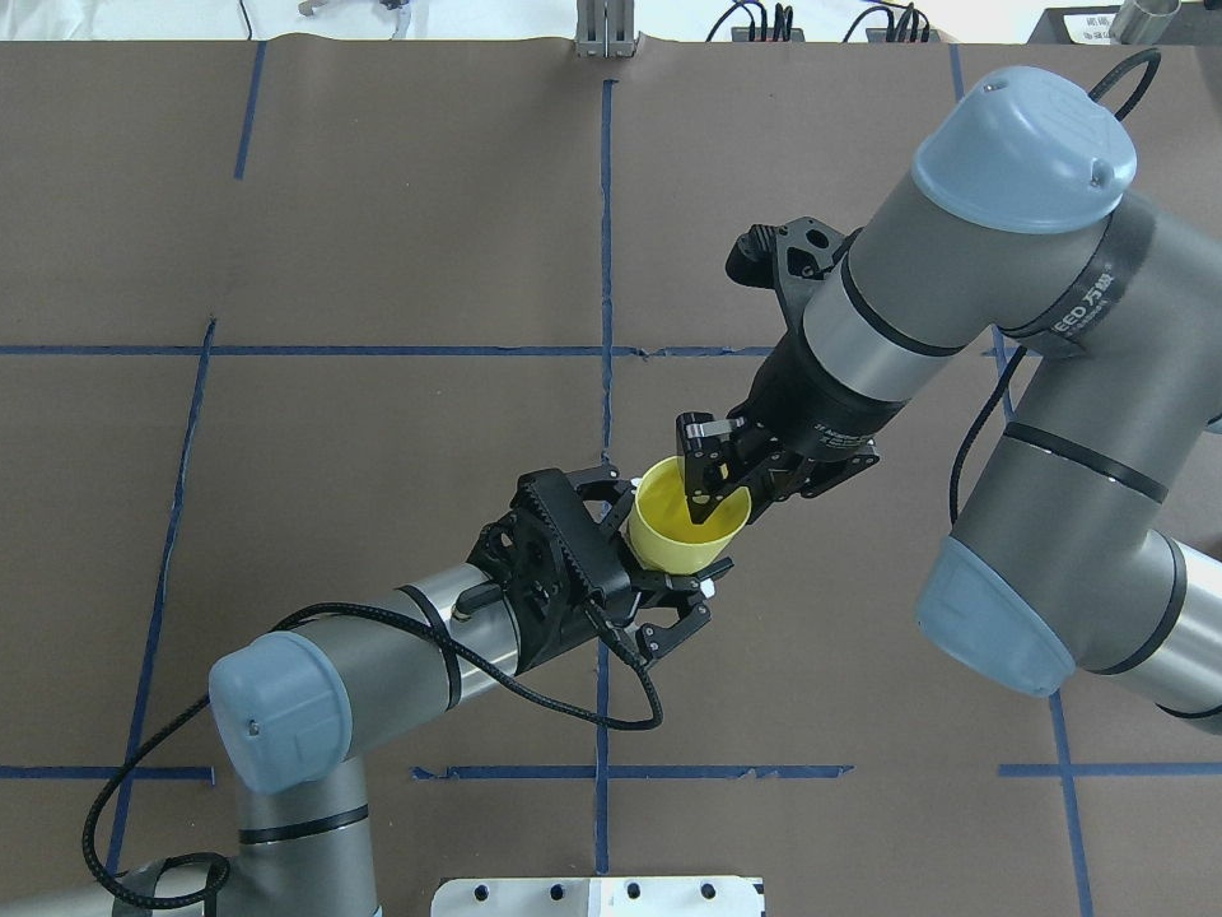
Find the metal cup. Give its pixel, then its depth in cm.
(1134, 21), 108.3 cm
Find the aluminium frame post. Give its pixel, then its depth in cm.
(603, 28), 99.0 cm
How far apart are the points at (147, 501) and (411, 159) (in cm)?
44.9
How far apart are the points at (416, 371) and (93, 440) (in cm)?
31.4
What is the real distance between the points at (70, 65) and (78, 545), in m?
0.584
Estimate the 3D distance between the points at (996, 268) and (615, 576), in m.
0.237
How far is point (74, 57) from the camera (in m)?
1.025
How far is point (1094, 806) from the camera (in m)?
0.749
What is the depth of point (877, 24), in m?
1.162
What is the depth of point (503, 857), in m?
0.732
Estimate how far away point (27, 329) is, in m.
0.897
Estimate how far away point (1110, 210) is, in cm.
36.6
